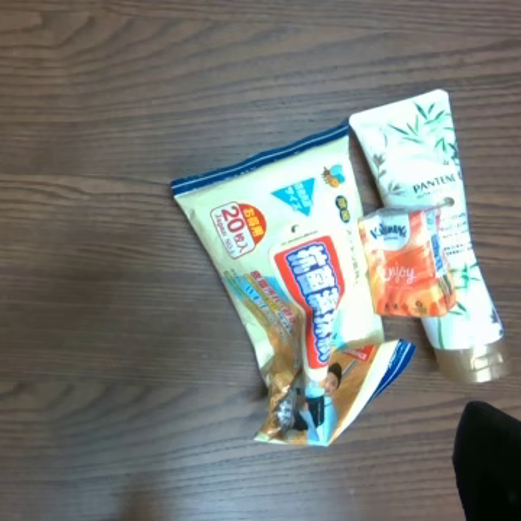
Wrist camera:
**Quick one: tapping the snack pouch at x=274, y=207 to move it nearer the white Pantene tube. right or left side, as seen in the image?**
Left.

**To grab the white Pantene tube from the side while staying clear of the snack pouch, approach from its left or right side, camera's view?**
Right.

